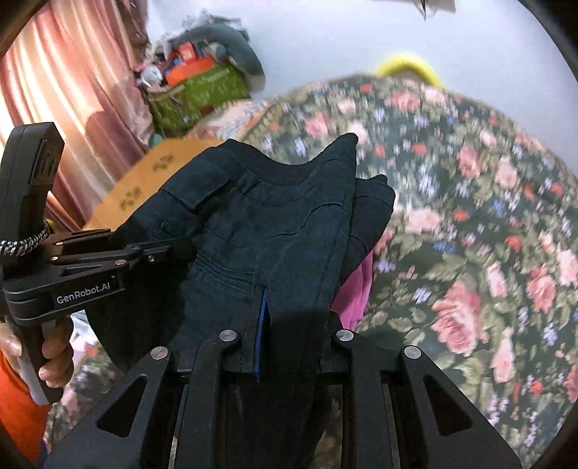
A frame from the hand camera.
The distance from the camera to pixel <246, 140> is 14.8 inches.
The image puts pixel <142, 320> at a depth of 5.8 inches.
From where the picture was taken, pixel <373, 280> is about 6.7 inches away.
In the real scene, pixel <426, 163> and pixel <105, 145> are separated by 63.4 inches, point to point.
